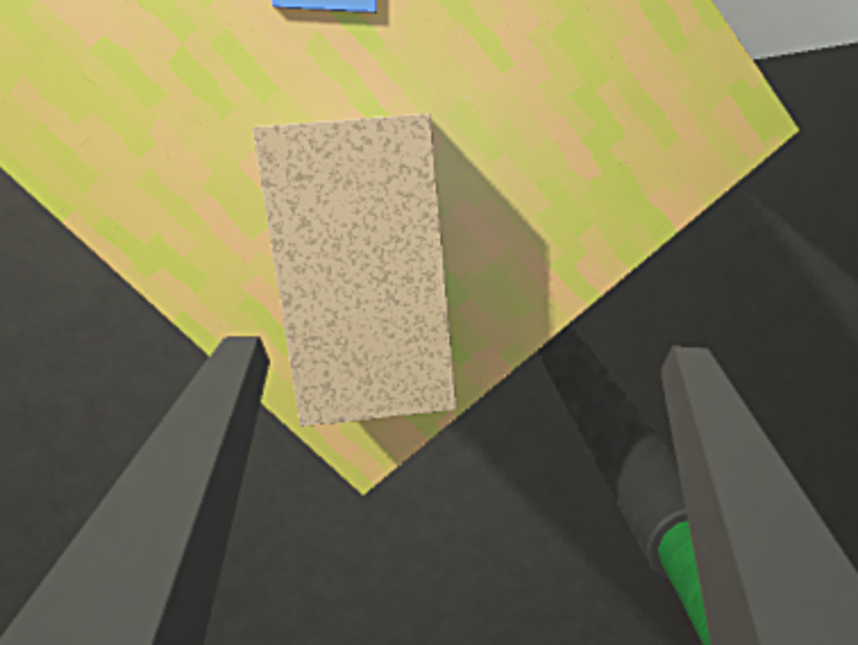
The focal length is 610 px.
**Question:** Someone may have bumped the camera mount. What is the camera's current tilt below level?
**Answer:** 71 degrees

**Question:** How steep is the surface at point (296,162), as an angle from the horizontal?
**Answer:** 0 degrees

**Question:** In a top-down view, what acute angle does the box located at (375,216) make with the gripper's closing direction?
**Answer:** 84 degrees

